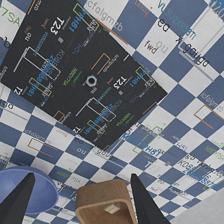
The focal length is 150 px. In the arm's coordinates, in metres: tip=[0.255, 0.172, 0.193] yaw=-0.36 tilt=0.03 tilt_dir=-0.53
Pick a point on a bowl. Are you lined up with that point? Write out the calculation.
Bowl: at (11, 179)
Going straight down, the gripper lands at: (85, 115)
Gap right in the image: about -0.156 m
Gap up in the image: about -0.150 m
Image right, in the arm's axes = (cos(yaw), sin(yaw)) = (cos(-0.36), sin(-0.36)) = (0.936, -0.352)
Image up, in the arm's axes = (-sin(yaw), cos(yaw)) = (0.352, 0.936)
Move = gap right * image right + gap up * image up = -0.156 * (0.936, -0.352) + (-0.150) * (0.352, 0.936) = (-0.199, -0.085) m
Goal = tip + move = (0.255, 0.172) + (-0.199, -0.085) = (0.056, 0.087) m
Length of the move = sqrt((-0.199)^2 + (-0.085)^2) = 0.216 m
Lined up (within 0.02 m)? 0.216 >= 0.02, so no
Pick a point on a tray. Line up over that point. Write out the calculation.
Tray: at (97, 214)
Going straight down, the gripper lands at: (85, 115)
Gap right in the image: about 0.022 m
Gap up in the image: about -0.281 m
Image right, in the arm's axes = (cos(yaw), sin(yaw)) = (cos(-0.36), sin(-0.36)) = (0.936, -0.352)
Image up, in the arm's axes = (-sin(yaw), cos(yaw)) = (0.352, 0.936)
Move = gap right * image right + gap up * image up = 0.022 * (0.936, -0.352) + (-0.281) * (0.352, 0.936) = (-0.078, -0.271) m
Goal = tip + move = (0.255, 0.172) + (-0.078, -0.271) = (0.177, -0.099) m
Length of the move = sqrt((-0.078)^2 + (-0.271)^2) = 0.282 m
Lined up to begin with (within 0.02 m)? 0.282 >= 0.02, so no
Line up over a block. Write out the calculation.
Block: at (112, 207)
Going straight down, the gripper lands at: (85, 115)
Gap right in the image: about 0.053 m
Gap up in the image: about -0.211 m
Image right, in the arm's axes = (cos(yaw), sin(yaw)) = (cos(-0.36), sin(-0.36)) = (0.936, -0.352)
Image up, in the arm's axes = (-sin(yaw), cos(yaw)) = (0.352, 0.936)
Move = gap right * image right + gap up * image up = 0.053 * (0.936, -0.352) + (-0.211) * (0.352, 0.936) = (-0.025, -0.216) m
Goal = tip + move = (0.255, 0.172) + (-0.025, -0.216) = (0.230, -0.044) m
Length of the move = sqrt((-0.025)^2 + (-0.216)^2) = 0.217 m
Lined up to begin with (within 0.02 m)? 0.217 >= 0.02, so no
